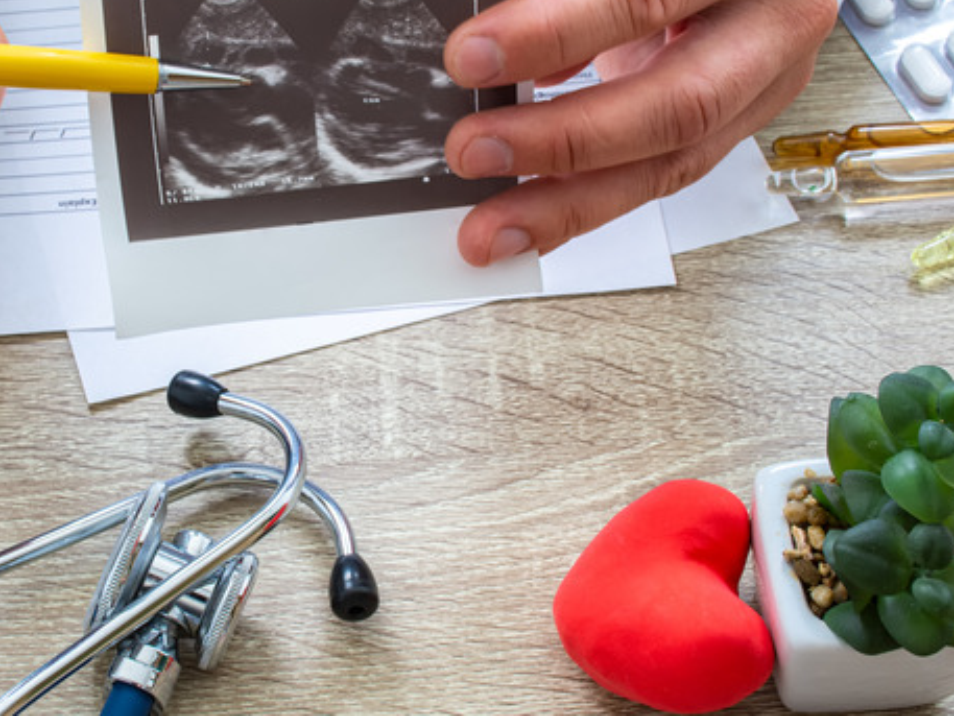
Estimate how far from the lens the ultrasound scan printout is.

It's roughly 14.4 inches from the lens.

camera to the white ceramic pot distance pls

12.7 inches.

